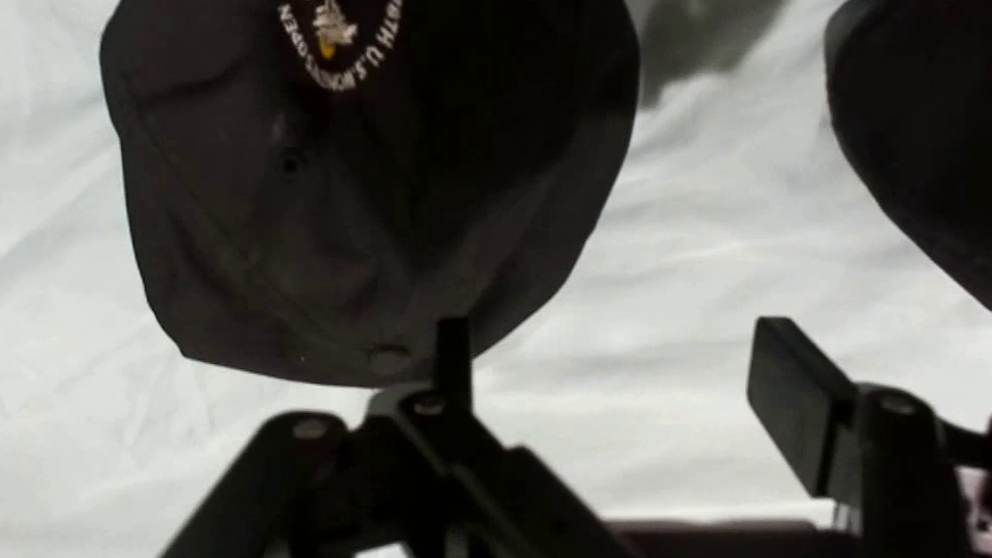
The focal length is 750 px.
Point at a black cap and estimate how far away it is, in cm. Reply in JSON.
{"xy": [369, 69], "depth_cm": 21.2}
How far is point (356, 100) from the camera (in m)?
0.216
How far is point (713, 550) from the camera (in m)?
0.093
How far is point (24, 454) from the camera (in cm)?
42.3
